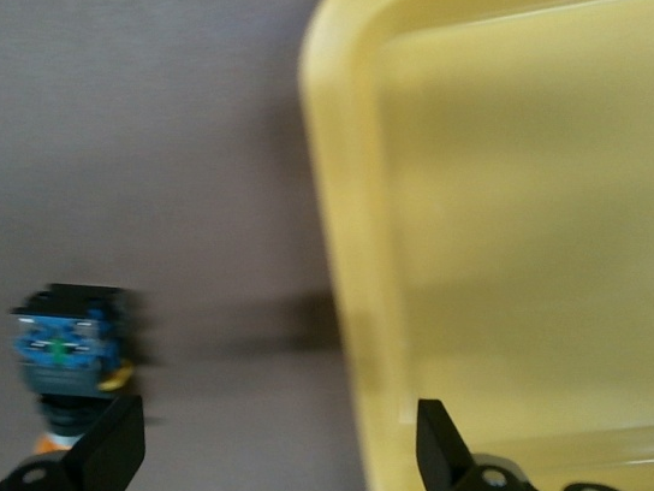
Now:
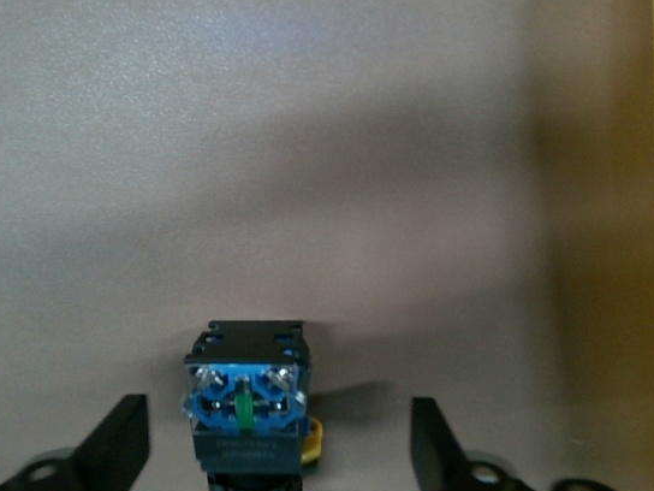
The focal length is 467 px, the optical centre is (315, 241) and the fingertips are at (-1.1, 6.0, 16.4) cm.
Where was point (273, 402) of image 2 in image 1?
[79, 345]
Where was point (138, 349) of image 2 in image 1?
out of view
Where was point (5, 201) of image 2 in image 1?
out of view
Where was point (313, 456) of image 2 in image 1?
[115, 386]
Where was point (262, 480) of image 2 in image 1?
[75, 401]
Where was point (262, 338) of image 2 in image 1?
[77, 299]
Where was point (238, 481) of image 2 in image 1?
[60, 401]
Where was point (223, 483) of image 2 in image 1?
[47, 401]
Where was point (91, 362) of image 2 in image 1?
out of view
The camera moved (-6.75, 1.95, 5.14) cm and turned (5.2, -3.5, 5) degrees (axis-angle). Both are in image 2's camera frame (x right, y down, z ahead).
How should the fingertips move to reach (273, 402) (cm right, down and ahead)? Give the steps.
Match in image 1: (79, 345)
Lens distortion: small
With the camera's turn undone = (79, 345) rotated by (-5.2, 3.5, -5) degrees = (120, 406)
Shift in x = 120 − 273 = -153 px
Pixels from centre = 120 − 315 = -195 px
Depth = (focal length × move right − pixels from centre × move ahead) / shift = (467 × (-6.75) − (-195) × 5.14) / (-153) = (-3152.25 − (-1002.3)) / (-153) = -2149.95 / (-153) = 14.1 cm
Right of the camera = (x − centre x) × depth / focal length = (273 − 315) × 14.1 / 467 = -1.3 cm
Down from the camera = (y − centre y) × depth / focal length = (402 − 241) × 14.1 / 467 = 4.9 cm
Offset = (right, down, depth) − fingertips = (-1.3, 4.9, 14.1) − (-1.1, 6.0, 16.4) = (-0.2, -1.1, -2.3) cm
Would closing now pinch that exact spot? maybe
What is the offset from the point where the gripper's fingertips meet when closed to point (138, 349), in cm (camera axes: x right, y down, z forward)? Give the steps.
Match in image 1: out of view, so can't triangulate
Depth by eye ≈ 16.5 cm
Right of the camera = (x − centre x) × depth / focal length = (138 − 315) × 16.5 / 467 = -6.3 cm
Down from the camera = (y − centre y) × depth / focal length = (349 − 241) × 16.5 / 467 = 3.8 cm
Offset = (right, down, depth) − fingertips = (-6.3, 3.8, 16.5) − (-1.1, 6.0, 16.4) = (-5.2, -2.2, 0.1) cm
Would closing now pinch that exact spot? no
